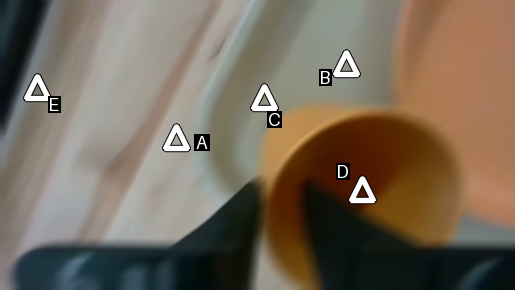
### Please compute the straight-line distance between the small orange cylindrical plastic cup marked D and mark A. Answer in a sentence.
From the small orange cylindrical plastic cup marked D to mark A it is 132mm.

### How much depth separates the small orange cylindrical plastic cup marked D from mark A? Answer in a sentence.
From the camera, mark A is more distant than the small orange cylindrical plastic cup marked D by 52mm.

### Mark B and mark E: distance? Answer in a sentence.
Mark E lies at a distance from mark B of about 218mm.

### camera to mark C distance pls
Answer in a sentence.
From the lens, mark C is about 186mm away.

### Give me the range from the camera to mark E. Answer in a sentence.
The picture puts mark E at a depth of 182mm.

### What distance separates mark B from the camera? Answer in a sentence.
Mark B appears at a camera distance of 182mm.

